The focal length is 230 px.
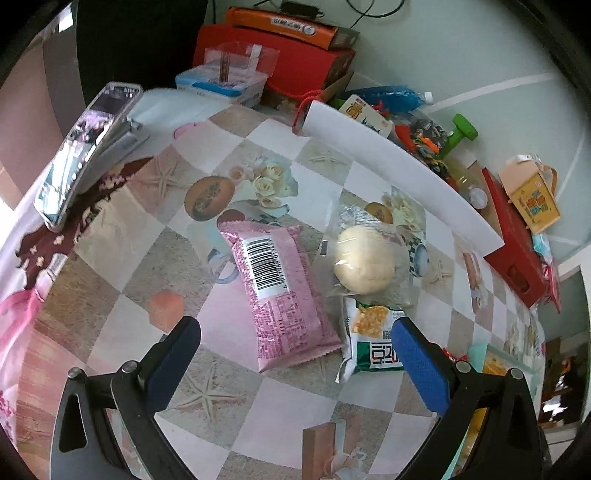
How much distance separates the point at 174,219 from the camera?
171 mm

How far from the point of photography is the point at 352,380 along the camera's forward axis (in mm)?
160

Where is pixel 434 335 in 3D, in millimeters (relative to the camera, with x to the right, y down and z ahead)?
(154, 88, 202)

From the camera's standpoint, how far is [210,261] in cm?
16.8

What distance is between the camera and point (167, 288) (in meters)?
0.149

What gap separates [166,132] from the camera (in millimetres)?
211

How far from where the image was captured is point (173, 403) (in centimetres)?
11.6

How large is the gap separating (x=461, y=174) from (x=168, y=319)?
1.955 ft

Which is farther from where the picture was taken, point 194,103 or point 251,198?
point 194,103

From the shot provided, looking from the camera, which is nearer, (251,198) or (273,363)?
(273,363)

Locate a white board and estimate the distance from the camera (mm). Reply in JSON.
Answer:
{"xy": [399, 170], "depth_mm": 286}

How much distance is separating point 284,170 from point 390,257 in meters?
0.139

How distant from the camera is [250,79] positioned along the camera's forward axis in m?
0.306

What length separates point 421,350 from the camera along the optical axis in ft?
0.250

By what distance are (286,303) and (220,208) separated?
0.347 ft

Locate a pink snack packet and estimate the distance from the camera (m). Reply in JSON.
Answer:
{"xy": [283, 295], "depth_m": 0.137}

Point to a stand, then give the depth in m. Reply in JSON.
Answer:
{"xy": [115, 152], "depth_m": 0.175}

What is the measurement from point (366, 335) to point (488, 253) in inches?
14.31

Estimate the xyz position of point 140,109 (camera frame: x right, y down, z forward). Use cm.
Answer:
(-22.0, -20.6, 21.8)

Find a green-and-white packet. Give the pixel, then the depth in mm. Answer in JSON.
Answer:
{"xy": [373, 340], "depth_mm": 152}

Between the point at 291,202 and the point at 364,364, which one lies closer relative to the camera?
the point at 364,364
